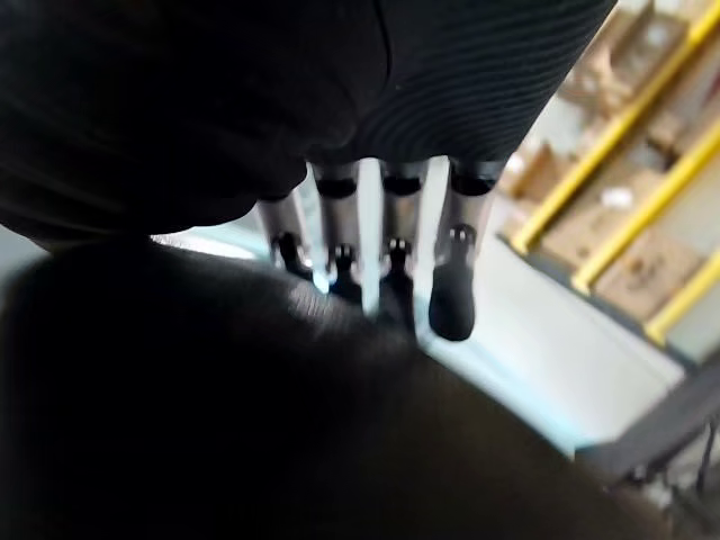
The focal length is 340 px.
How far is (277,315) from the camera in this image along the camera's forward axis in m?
0.062

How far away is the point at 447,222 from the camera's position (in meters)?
0.104

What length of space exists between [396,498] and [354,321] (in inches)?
1.56

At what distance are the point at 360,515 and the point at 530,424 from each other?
0.038 metres

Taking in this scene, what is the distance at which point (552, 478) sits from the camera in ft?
0.290

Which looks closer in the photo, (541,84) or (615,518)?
(541,84)

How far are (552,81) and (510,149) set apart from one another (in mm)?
17

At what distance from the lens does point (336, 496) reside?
70 millimetres

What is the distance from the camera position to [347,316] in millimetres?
68

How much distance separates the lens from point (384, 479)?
74 mm

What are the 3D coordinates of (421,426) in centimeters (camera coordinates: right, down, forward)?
(1.7, 3.6, 8.5)

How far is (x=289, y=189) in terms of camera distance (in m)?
0.063

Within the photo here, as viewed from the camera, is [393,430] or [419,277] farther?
[419,277]

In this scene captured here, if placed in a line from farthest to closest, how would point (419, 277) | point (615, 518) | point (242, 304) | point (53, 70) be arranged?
point (419, 277)
point (615, 518)
point (242, 304)
point (53, 70)

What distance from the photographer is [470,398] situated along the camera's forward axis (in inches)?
2.52

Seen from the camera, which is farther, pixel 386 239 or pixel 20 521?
pixel 386 239

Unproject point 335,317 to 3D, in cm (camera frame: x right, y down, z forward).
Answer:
(-0.3, 0.7, 6.6)

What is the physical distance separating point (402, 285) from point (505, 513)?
76 mm

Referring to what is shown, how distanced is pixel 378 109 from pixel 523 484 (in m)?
0.092

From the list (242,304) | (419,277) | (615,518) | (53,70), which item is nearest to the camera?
(53,70)

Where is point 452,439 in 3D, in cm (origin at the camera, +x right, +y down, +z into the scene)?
(2.6, 3.9, 8.6)

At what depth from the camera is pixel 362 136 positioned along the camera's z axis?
0.227 ft

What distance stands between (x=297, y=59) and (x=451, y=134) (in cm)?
3.5
